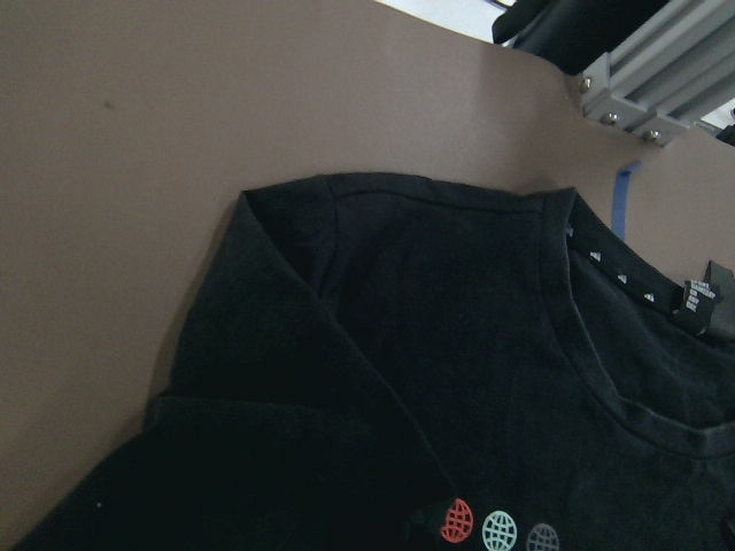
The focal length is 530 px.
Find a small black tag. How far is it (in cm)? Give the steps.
Position in the image: (693, 316)
Opposite edges: (687, 331), (704, 282)
Size in pixels = sqrt((704 - 687)^2 + (331 - 282)^2) = 52 px
Actual size: about 3.1 cm
Depth = focal length * actual size / size in pixels = 530 * 3.1 / 52 = 31.6 cm
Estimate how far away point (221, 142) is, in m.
0.249
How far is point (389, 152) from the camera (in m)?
0.279
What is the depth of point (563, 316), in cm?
27.3
